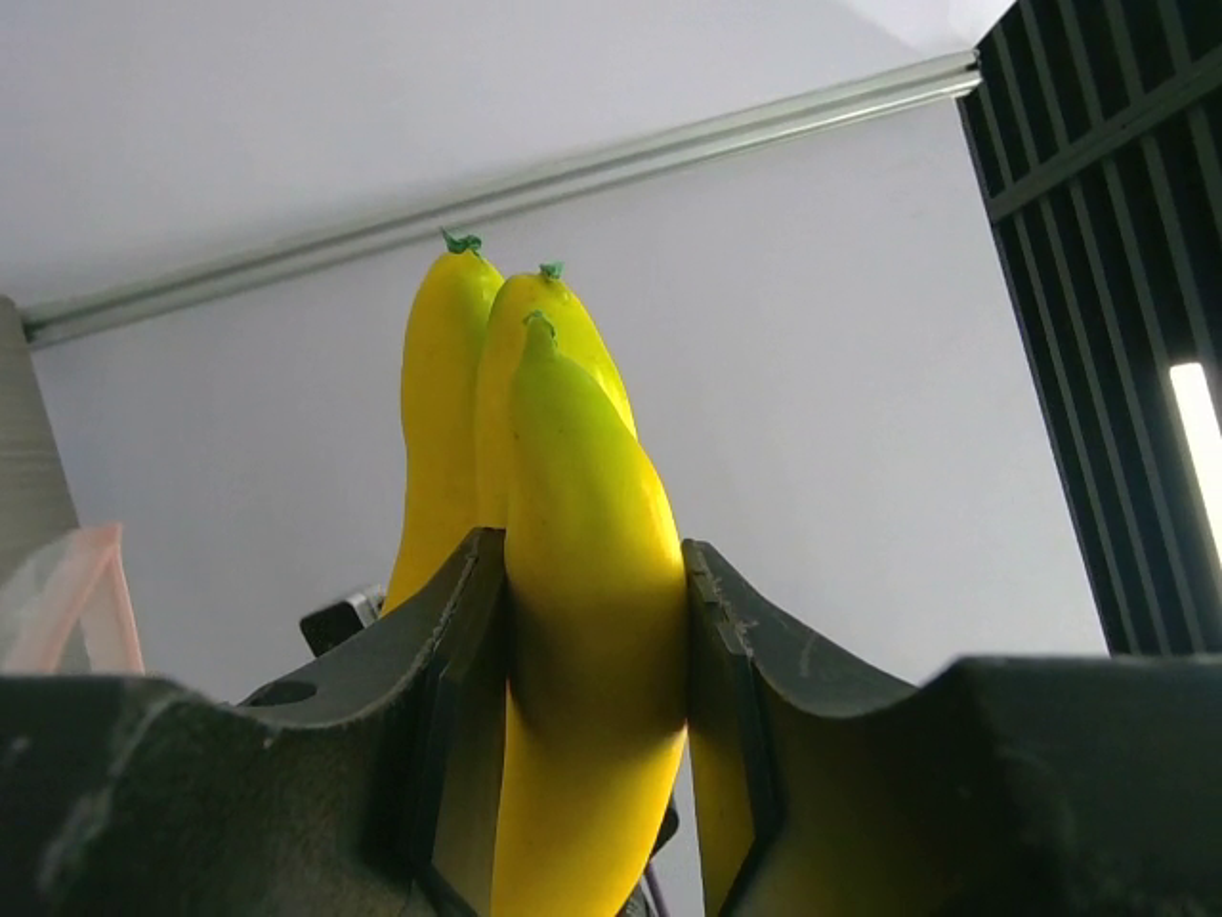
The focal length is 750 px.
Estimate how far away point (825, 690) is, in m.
0.074
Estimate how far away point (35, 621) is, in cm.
21.3
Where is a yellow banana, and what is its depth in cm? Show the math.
Location: (596, 730)
Opposite edges: (517, 615), (685, 620)
Apparent size = sqrt((685 - 517)^2 + (620 - 615)^2) = 168 px
Physical size ≈ 2.5 cm
Distance = focal length * physical size / apparent size = 750 * 2.5 / 168 = 11.2 cm
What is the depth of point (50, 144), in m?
0.463
